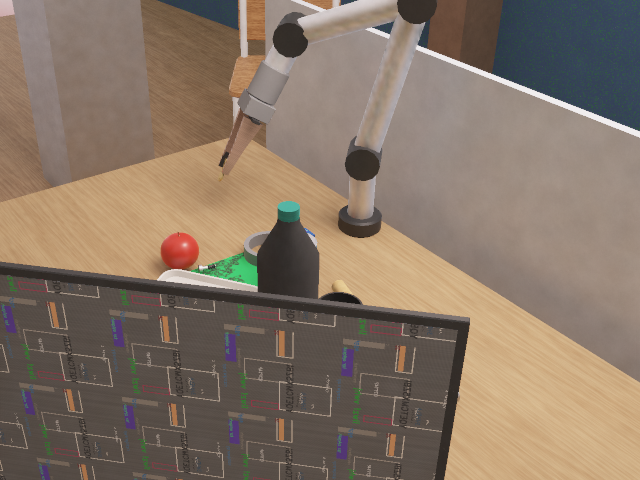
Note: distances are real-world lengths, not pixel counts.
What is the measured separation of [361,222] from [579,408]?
571 millimetres

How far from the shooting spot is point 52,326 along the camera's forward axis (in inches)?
28.21

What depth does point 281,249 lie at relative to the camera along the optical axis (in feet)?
3.468

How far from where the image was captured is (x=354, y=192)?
1.552 m

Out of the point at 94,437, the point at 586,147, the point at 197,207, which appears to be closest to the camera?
the point at 94,437

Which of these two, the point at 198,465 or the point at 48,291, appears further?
the point at 198,465

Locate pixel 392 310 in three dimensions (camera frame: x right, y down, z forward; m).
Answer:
(0.060, 0.059, 0.651)

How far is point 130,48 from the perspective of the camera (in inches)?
115.27

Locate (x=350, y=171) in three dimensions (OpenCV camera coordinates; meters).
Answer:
(0.059, -0.133, 1.512)

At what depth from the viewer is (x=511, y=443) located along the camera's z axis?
1.124 meters

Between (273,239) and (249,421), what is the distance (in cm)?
36.6

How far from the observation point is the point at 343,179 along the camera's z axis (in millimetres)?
1844

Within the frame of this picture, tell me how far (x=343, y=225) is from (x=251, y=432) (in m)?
0.870

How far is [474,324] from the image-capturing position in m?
1.355

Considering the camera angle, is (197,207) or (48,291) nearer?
(48,291)

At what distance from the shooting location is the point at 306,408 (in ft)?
2.362

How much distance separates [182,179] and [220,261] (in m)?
0.355

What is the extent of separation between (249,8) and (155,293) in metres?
2.728

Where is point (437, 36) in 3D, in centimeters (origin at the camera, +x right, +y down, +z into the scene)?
(55.6, -96.4, 370.1)

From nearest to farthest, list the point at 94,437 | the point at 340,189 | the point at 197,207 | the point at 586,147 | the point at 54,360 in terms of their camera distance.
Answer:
the point at 54,360, the point at 94,437, the point at 586,147, the point at 197,207, the point at 340,189

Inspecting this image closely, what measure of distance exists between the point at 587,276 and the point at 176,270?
28.84 inches

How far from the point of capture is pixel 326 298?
1.220 metres

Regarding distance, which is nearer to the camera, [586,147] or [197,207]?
[586,147]
